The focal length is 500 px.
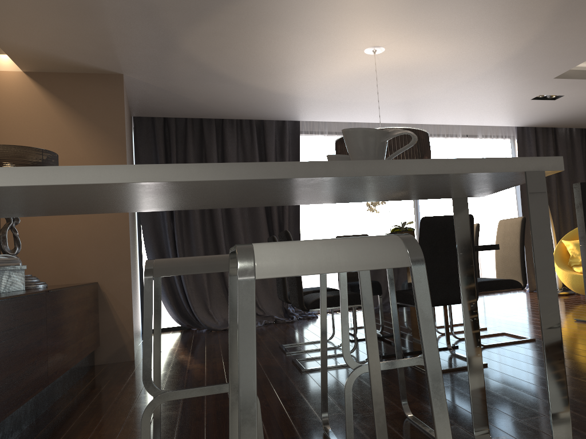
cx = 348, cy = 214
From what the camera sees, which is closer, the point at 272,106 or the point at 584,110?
the point at 272,106

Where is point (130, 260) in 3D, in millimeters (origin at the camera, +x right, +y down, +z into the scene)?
(-1879, 400, 4335)

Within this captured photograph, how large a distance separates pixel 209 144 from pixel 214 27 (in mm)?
2613

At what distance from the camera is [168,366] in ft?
12.9

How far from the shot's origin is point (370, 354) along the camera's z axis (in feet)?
4.14

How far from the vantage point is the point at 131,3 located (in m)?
3.29

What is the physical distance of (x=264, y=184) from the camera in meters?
1.28

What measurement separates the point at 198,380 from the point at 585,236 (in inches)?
139

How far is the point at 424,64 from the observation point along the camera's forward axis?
4772mm

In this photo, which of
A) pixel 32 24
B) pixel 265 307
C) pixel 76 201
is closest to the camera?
pixel 76 201

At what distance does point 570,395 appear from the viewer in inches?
96.7

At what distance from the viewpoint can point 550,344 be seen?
1360 mm

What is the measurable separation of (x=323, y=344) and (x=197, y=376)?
5.30 feet

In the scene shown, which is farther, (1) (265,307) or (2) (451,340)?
(1) (265,307)

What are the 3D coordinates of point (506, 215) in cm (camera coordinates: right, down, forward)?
(251, 2, 802)

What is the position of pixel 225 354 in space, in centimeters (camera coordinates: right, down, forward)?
(-104, 118, 423)

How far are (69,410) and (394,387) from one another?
1848 millimetres

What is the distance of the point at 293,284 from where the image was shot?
354 centimetres

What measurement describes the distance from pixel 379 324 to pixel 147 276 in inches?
117

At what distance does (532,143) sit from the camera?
308 inches

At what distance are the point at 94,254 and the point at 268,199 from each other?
328cm

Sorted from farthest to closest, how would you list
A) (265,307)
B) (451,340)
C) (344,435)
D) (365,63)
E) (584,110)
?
(584,110), (265,307), (365,63), (451,340), (344,435)
